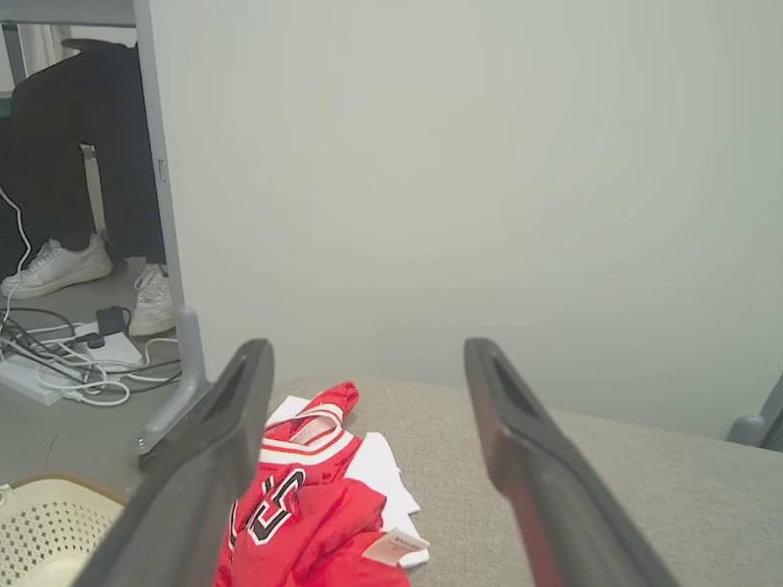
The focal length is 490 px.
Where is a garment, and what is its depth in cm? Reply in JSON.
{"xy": [79, 104], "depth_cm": 125.2}
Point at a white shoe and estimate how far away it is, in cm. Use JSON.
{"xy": [61, 266], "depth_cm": 143.9}
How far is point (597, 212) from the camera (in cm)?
65.0
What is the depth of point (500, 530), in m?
0.35
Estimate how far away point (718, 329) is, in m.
0.68
